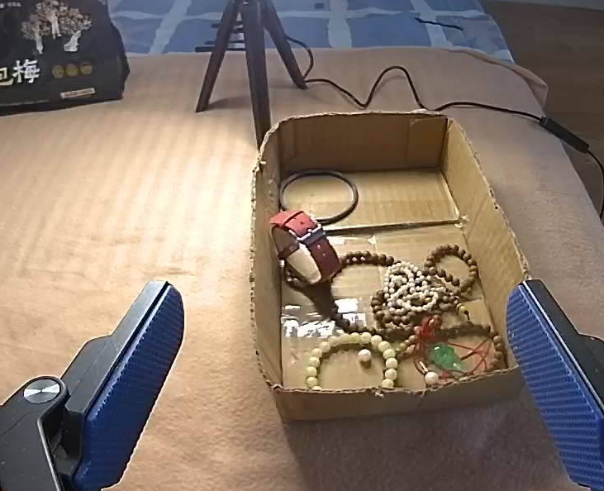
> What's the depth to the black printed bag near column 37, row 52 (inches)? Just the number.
21.6
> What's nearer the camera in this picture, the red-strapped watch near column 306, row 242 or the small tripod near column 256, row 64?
red-strapped watch
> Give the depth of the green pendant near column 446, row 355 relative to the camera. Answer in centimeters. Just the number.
33.7
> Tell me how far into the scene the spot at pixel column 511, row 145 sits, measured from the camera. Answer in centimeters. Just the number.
51.3
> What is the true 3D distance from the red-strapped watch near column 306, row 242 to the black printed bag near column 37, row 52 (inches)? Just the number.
17.9
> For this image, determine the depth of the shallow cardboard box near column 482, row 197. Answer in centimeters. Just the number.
38.1
